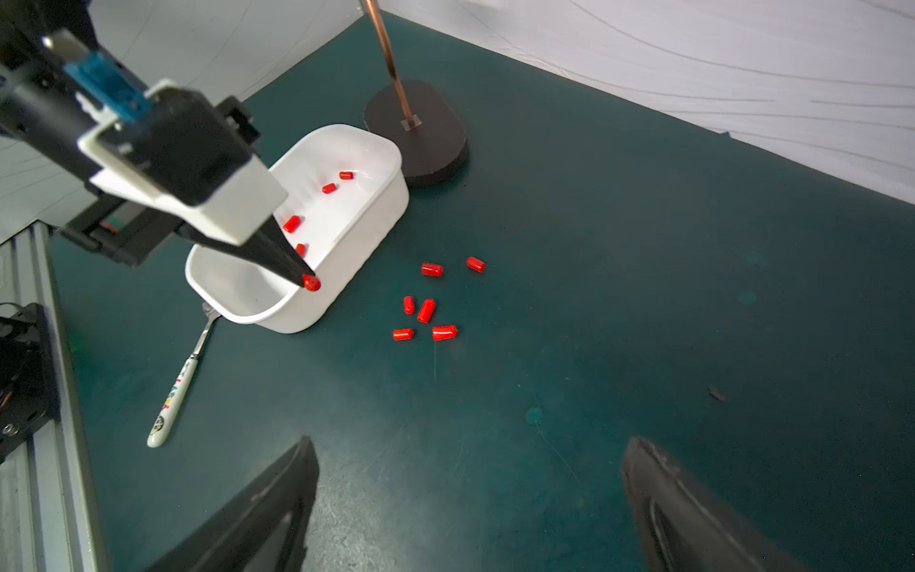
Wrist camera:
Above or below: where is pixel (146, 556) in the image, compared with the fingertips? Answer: Below.
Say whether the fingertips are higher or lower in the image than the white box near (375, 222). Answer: Lower.
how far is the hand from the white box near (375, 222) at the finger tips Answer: About 317 mm.
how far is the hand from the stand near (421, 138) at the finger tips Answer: About 444 mm.
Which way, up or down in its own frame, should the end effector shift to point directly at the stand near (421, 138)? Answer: Up.
